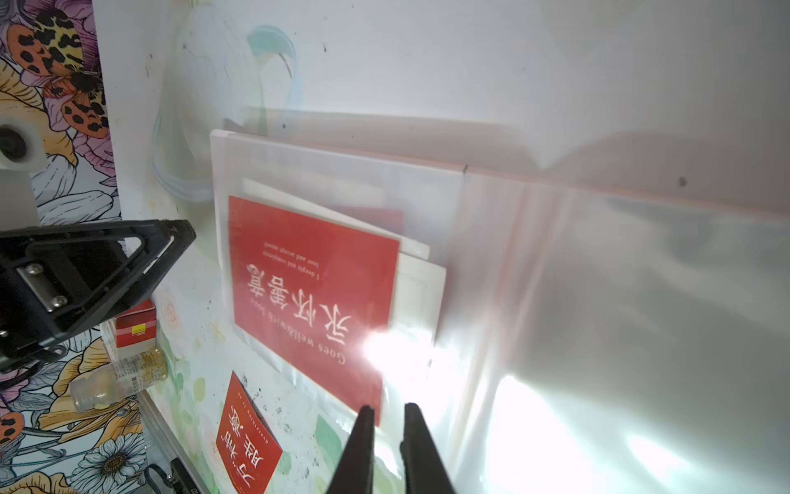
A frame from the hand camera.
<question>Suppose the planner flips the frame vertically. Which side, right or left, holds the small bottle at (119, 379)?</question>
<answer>Left</answer>
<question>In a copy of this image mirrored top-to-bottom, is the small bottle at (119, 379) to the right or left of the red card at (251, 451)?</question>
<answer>Left</answer>
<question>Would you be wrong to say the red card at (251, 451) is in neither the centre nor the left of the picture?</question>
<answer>Yes</answer>
